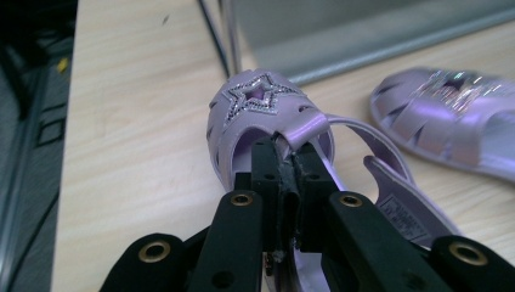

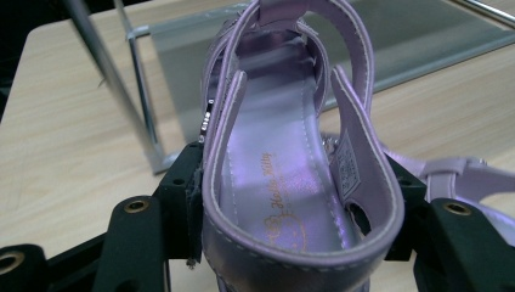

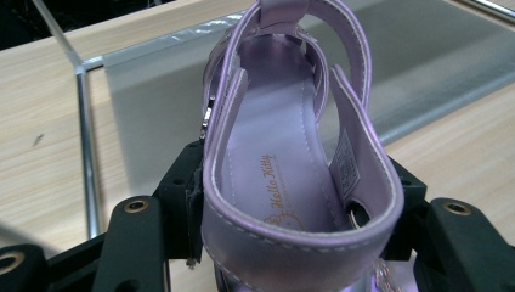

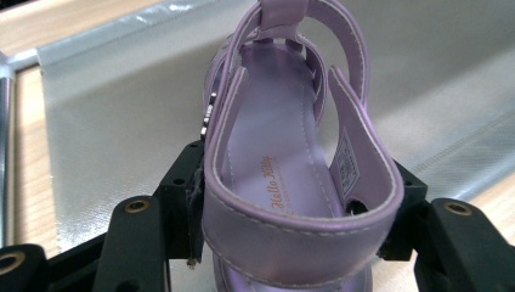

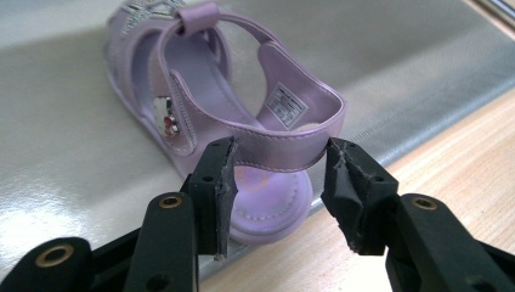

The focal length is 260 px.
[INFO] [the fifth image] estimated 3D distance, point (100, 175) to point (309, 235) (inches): 4.8
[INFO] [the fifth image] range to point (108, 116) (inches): 6.5
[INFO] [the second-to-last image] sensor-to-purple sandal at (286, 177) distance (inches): 4.3
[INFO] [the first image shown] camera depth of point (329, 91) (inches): 9.4
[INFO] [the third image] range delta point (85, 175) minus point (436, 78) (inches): -1.3
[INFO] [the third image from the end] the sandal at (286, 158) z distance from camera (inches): 4.6
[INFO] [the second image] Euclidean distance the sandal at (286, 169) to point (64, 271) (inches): 3.2
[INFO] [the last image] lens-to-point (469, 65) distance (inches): 8.4
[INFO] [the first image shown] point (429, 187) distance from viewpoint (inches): 7.3
